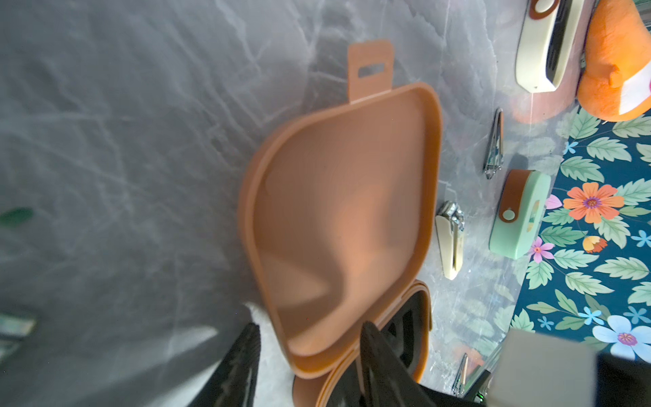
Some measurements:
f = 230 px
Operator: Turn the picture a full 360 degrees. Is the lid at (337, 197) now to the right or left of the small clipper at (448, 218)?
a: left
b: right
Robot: a
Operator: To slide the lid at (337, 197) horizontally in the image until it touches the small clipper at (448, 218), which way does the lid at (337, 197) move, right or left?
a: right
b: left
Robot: a
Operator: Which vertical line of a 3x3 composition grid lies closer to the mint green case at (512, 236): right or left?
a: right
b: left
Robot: a
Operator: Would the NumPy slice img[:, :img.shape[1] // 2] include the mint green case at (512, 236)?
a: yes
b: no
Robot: b
